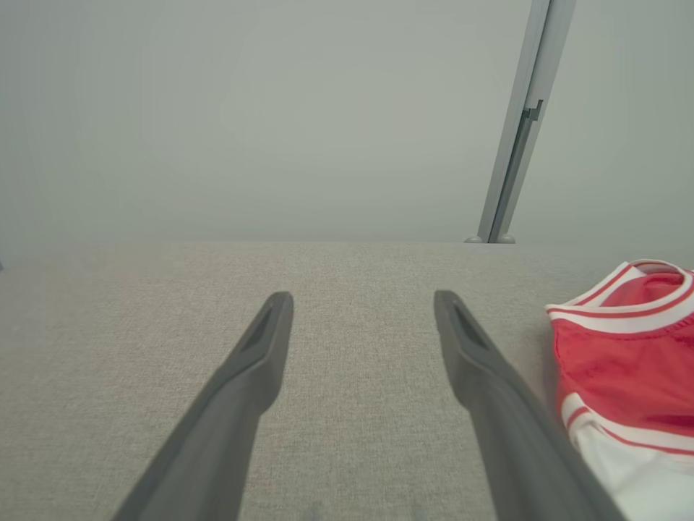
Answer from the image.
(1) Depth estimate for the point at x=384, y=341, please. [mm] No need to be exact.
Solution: The point at x=384, y=341 sits about 254 millimeters away.
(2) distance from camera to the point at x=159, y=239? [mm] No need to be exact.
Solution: That's 699 millimeters.
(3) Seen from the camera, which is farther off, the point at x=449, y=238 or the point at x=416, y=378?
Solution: The more distant is the point at x=449, y=238.
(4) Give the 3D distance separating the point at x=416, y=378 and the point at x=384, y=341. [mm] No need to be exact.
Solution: They're about 40 millimeters apart.
